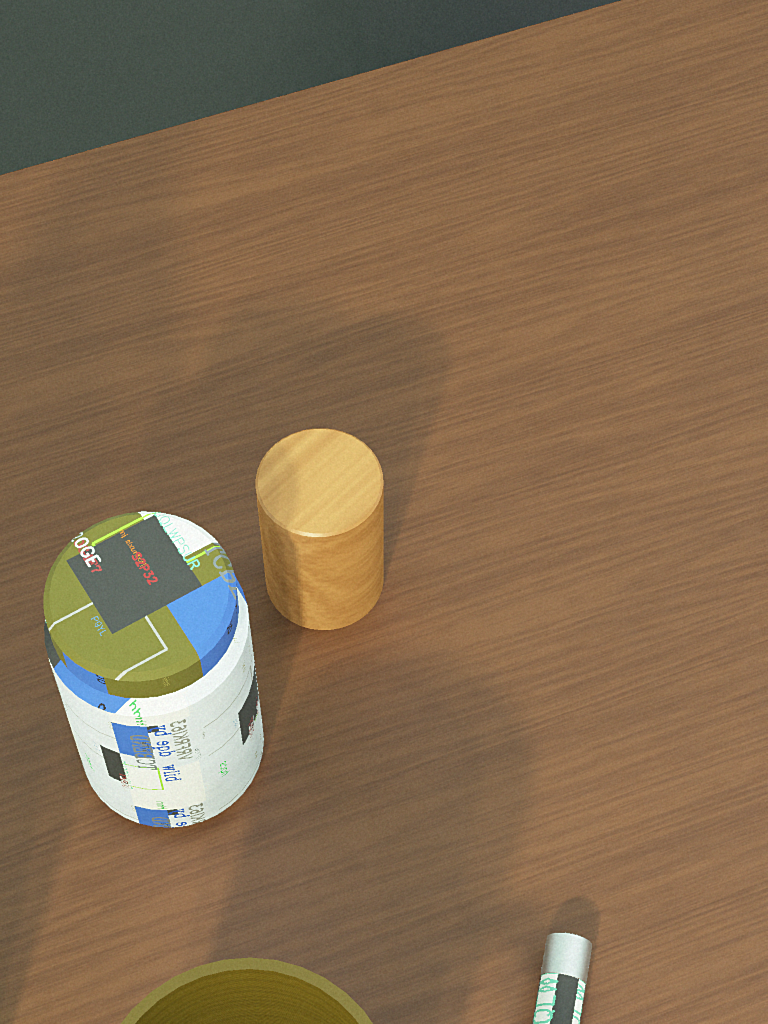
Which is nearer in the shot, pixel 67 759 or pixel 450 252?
pixel 67 759

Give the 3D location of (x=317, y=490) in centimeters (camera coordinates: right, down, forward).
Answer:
(-2.1, -0.7, 64.4)

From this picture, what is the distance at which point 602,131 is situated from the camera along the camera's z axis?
80.7 cm

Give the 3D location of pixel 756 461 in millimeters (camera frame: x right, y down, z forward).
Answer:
(134, -18, 727)

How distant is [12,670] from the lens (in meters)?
0.684

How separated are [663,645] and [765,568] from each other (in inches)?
1.90

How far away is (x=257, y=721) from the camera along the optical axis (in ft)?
2.095

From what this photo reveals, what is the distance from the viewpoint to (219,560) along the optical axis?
1.902ft

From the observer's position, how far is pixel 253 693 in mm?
620

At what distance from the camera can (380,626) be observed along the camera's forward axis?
0.693m

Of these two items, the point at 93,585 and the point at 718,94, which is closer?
the point at 93,585

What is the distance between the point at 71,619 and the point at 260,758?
0.113 metres

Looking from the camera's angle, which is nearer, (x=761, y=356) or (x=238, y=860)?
(x=238, y=860)

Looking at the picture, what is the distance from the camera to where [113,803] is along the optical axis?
2.118 ft

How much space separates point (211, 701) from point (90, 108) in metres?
1.214

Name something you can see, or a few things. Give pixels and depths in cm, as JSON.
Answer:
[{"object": "cylinder", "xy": [321, 527], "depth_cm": 63.7}, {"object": "battery", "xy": [562, 979], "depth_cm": 61.5}]

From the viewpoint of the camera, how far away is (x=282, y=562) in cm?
65.9

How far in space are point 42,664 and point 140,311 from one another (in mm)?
150
